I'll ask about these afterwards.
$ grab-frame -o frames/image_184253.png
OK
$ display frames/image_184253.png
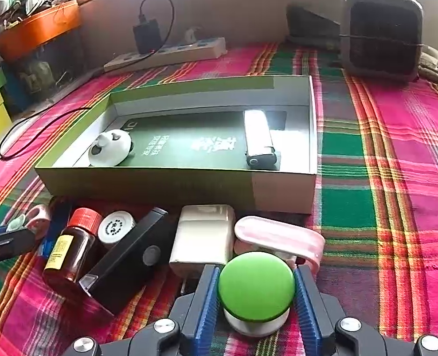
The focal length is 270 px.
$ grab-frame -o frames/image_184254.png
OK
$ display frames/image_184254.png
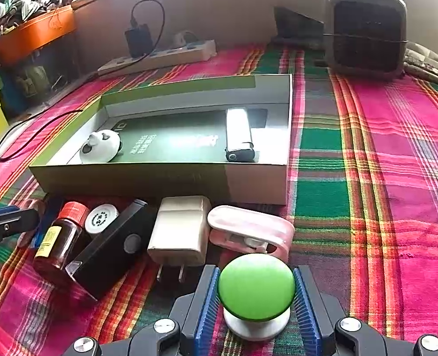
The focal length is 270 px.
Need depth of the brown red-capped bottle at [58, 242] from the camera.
~15.2 cm
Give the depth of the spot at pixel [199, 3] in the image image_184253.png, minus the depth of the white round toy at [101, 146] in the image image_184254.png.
25.2 cm
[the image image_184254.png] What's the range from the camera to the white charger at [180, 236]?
~15.1 cm
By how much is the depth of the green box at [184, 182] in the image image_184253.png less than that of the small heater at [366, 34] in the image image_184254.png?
11.6 cm
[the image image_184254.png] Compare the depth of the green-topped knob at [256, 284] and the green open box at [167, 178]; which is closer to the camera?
the green-topped knob
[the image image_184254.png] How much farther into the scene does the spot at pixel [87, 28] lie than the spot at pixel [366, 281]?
~46.9 cm
